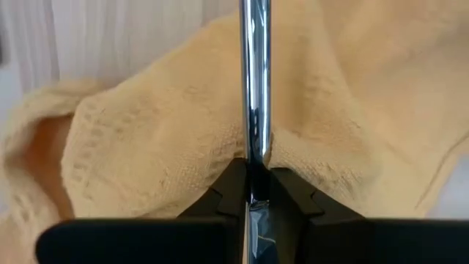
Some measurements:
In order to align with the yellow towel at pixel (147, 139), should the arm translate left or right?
Left
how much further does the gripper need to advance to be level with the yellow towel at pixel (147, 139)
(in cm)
2.1 centimeters
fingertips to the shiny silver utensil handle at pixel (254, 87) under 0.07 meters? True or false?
True
